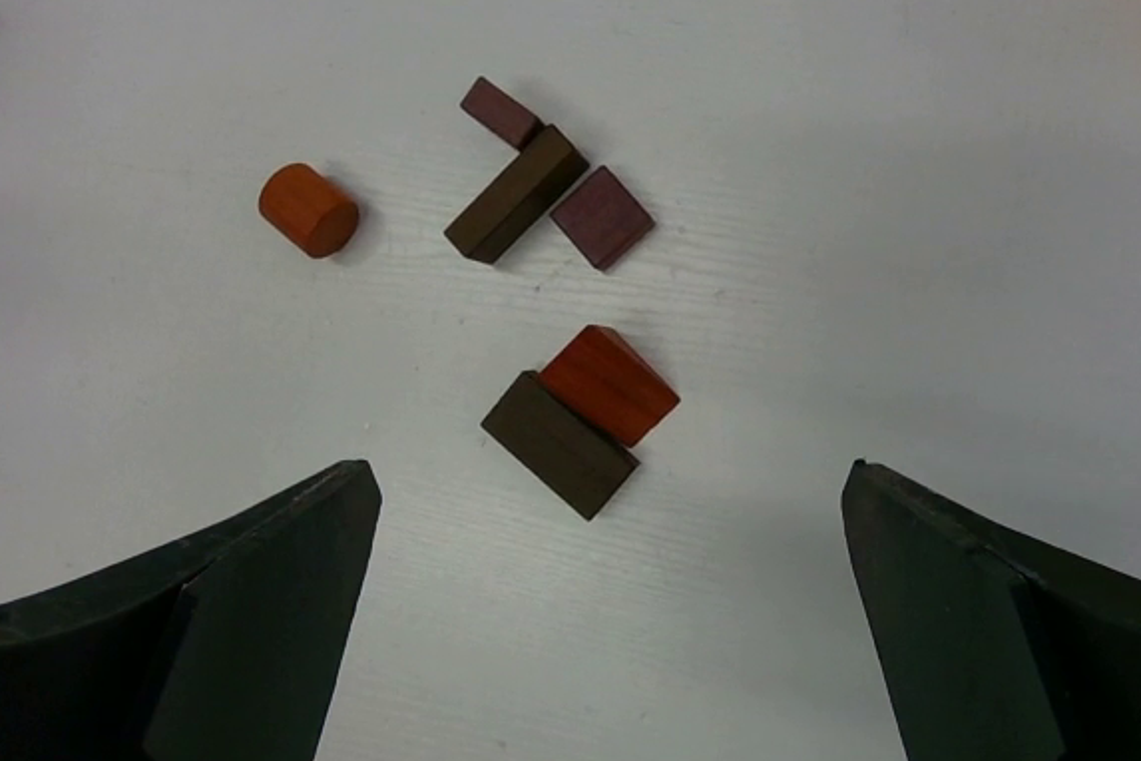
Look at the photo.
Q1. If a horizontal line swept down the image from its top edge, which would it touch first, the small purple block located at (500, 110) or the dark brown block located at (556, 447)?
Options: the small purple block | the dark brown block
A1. the small purple block

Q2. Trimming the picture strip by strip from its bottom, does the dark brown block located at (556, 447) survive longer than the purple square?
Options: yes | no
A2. no

